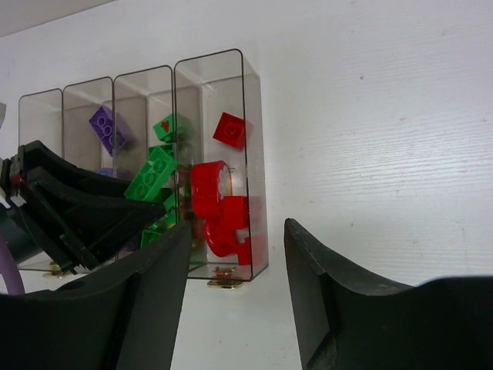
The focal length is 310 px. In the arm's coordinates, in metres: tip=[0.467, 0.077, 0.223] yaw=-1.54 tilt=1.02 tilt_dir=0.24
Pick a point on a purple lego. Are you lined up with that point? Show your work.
Purple lego: at (102, 121)
Spot straight below the gripper: (302, 222)
Offset right in the picture ≈ -0.253 m
Offset up in the picture ≈ 0.137 m
Picture right, in the arm's axes = (cos(yaw), sin(yaw)) = (cos(-1.54), sin(-1.54)) = (0.031, -1.000)
Picture up, in the arm's axes = (-sin(yaw), cos(yaw)) = (1.000, 0.031)
Move = offset right * picture right + offset up * picture up = -0.253 * (0.031, -1.000) + 0.137 * (1.000, 0.031) = (0.129, 0.257) m
Target = tip + move = (0.467, 0.077) + (0.129, 0.257) = (0.596, 0.334) m
Length of the move = sqrt(0.129^2 + 0.257^2) = 0.288 m
Lined up (within 0.02 m)? 0.288 >= 0.02, so no
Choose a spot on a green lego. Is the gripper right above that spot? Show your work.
Green lego: at (159, 166)
Spot straight below the gripper: (302, 222)
Offset right in the picture ≈ -0.126 m
Offset up in the picture ≈ 0.059 m
Picture right, in the arm's axes = (cos(yaw), sin(yaw)) = (cos(-1.54), sin(-1.54)) = (0.031, -1.000)
Picture up, in the arm's axes = (-sin(yaw), cos(yaw)) = (1.000, 0.031)
Move = offset right * picture right + offset up * picture up = -0.126 * (0.031, -1.000) + 0.059 * (1.000, 0.031) = (0.055, 0.128) m
Target = tip + move = (0.467, 0.077) + (0.055, 0.128) = (0.522, 0.205) m
Length of the move = sqrt(0.055^2 + 0.128^2) = 0.139 m
Lined up (within 0.02 m)? 0.139 >= 0.02, so no
